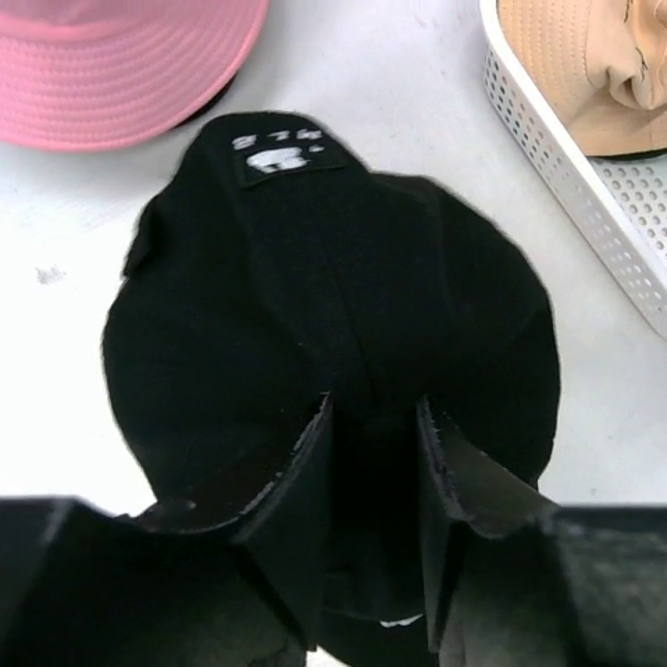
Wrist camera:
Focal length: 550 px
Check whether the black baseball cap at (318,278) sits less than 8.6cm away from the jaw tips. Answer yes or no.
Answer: Yes.
